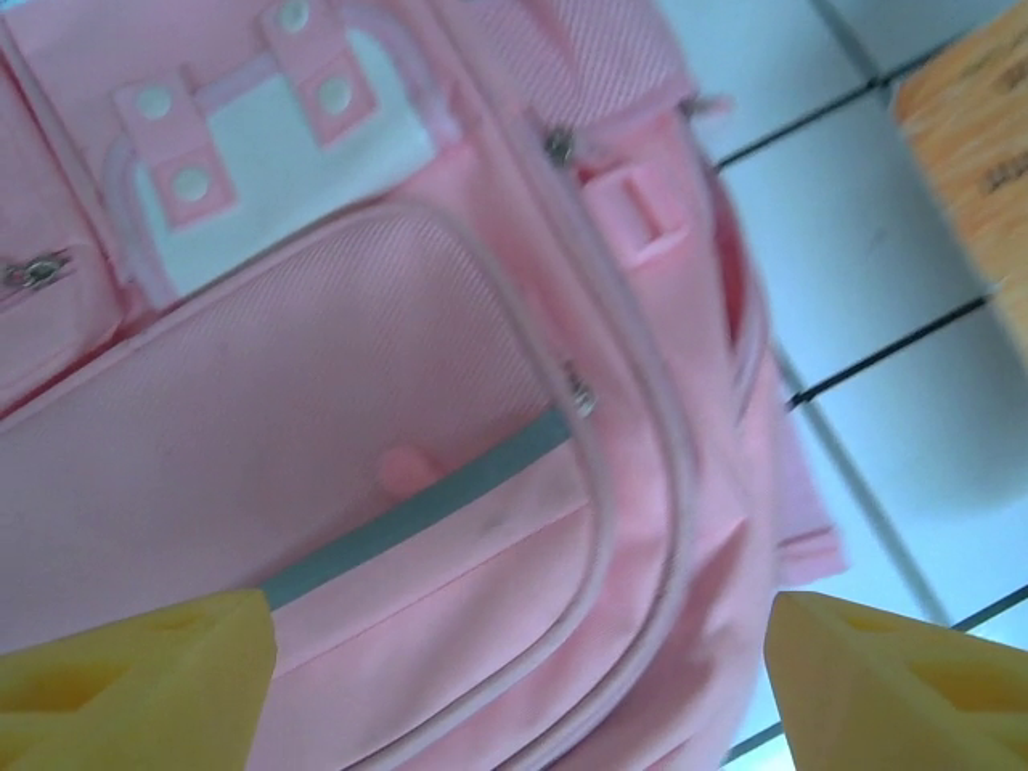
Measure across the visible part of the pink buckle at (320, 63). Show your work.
Real span ≈ 2.3 cm
Endpoints: (290, 79), (350, 49)
Span in pixels = √((350 - 290)² + (79 - 49)²) = 67 px
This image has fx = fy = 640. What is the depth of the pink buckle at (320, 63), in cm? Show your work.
Depth = focal length × real span / span in pixels = 640 × 2.3 / 67 = 22.0 cm
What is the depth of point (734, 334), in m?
0.216
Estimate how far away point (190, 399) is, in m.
0.206
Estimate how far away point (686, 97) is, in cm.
22.9
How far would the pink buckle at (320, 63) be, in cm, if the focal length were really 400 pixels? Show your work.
Depth = focal length × real span / span in pixels = 400 × 2.3 / 67 = 13.7 cm
